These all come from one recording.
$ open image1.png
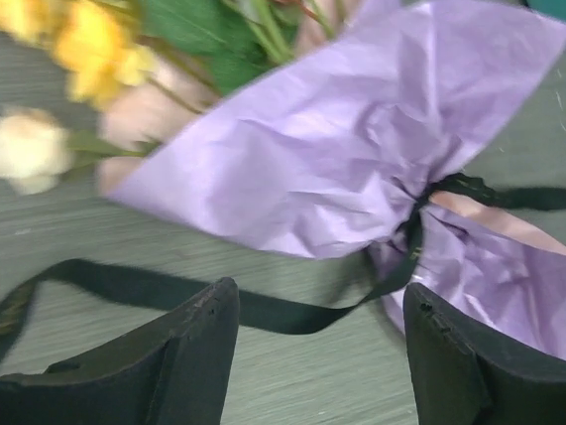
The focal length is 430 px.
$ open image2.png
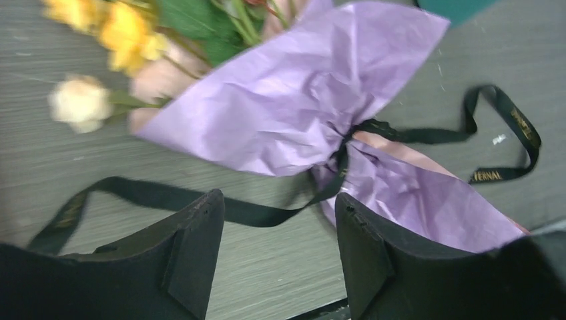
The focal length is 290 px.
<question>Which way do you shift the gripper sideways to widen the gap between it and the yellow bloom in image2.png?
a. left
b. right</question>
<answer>b</answer>
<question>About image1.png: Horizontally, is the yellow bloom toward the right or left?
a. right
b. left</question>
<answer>b</answer>
